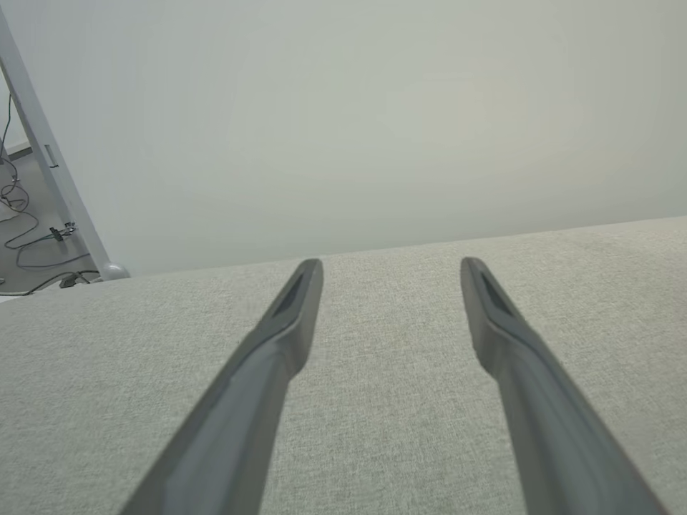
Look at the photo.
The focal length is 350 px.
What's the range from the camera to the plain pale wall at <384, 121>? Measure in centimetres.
52.3 cm.

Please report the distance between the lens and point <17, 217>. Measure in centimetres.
156.9 cm.

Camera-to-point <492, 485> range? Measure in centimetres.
17.0 cm.

